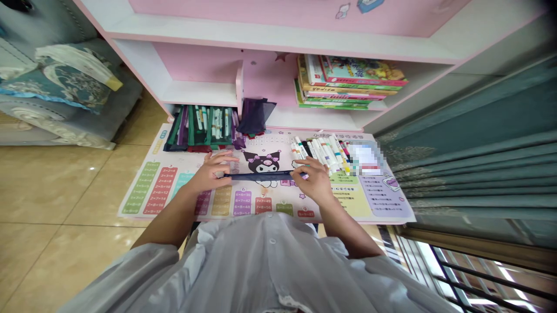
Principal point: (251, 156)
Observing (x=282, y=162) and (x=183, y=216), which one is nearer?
(x=183, y=216)

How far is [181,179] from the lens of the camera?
1.328 ft

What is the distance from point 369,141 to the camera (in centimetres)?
52.3

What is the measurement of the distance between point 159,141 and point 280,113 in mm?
479

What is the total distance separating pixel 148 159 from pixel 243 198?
1.107 ft

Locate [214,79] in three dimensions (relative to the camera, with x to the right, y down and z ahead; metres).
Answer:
(-0.130, -0.359, 0.473)

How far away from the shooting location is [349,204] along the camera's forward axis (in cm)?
39.9

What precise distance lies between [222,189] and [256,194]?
10.2 centimetres

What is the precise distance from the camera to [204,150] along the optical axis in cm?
44.1

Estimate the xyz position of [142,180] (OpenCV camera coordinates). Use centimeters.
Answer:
(-31.7, 9.2, 39.2)

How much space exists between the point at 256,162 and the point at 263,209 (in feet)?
0.612

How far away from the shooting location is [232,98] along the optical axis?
1.499 ft

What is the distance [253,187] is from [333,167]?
0.259m

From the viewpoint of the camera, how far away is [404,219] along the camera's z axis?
39.5 cm

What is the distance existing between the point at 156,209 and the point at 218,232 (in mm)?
223

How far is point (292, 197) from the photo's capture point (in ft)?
1.293

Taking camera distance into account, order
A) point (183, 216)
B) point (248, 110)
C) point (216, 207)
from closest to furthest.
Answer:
point (183, 216) < point (216, 207) < point (248, 110)

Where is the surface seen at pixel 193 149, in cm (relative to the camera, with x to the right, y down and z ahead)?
(-18.6, -2.9, 43.3)

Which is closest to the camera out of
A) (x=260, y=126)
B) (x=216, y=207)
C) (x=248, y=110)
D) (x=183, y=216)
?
(x=183, y=216)

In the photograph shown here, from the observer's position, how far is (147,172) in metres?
0.404

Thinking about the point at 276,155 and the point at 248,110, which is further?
the point at 248,110

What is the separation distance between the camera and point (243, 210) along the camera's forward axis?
0.370m
